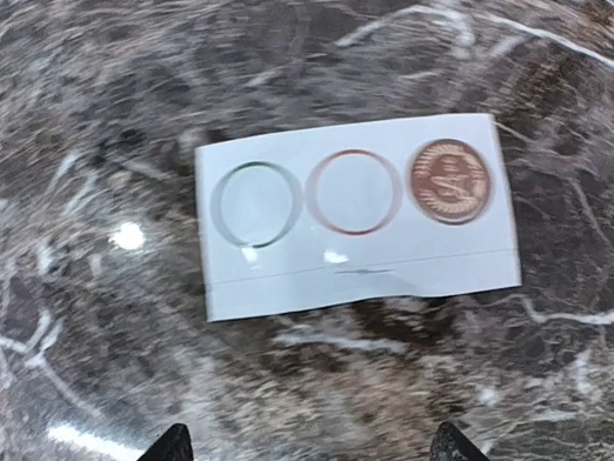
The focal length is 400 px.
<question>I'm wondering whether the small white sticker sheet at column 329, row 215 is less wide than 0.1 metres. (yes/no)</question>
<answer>Yes</answer>
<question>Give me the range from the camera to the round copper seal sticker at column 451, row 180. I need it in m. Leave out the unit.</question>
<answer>0.141</answer>
